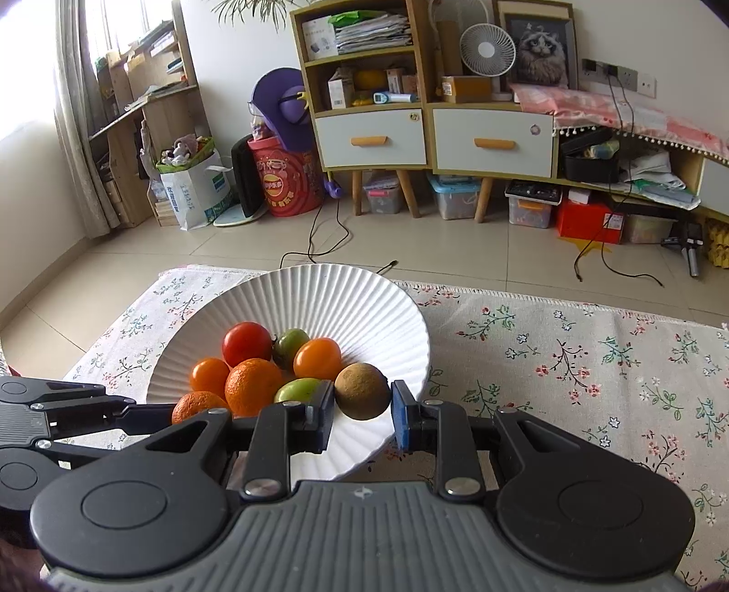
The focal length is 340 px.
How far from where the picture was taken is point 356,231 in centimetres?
111.9

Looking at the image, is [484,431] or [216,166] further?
[216,166]

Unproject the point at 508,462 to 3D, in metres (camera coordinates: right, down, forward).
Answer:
(0.035, 0.037, 0.070)

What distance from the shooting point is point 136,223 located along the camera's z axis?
1.742 meters

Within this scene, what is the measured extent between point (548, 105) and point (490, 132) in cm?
19.4

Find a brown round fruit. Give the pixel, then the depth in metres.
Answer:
(363, 390), 0.131 metres

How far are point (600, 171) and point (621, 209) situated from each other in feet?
0.485

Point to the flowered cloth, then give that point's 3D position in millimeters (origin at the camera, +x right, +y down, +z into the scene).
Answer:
(570, 364), at (158, 42, 219)

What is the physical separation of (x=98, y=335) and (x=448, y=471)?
4.269 ft

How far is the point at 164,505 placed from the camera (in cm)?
4.4

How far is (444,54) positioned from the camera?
79.9 cm

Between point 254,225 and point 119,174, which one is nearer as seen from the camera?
point 254,225

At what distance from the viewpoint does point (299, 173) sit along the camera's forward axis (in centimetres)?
121.6

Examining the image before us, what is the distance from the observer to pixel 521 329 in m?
0.252

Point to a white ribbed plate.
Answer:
[365,301]

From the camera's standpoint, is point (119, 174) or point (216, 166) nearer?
point (216, 166)

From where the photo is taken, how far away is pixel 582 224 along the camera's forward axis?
0.863m

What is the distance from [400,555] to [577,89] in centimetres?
129.0

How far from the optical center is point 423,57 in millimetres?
761

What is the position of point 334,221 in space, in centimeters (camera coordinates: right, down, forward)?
(-9.6, -31.7, 119.0)
